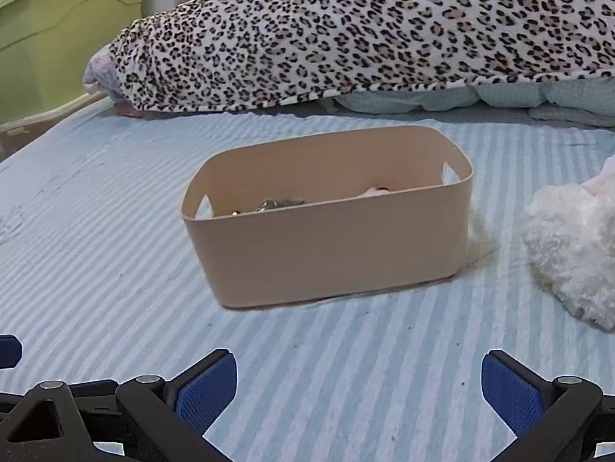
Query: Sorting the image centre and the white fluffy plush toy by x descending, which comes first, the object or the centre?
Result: the object
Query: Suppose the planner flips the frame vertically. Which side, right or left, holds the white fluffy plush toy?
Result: right
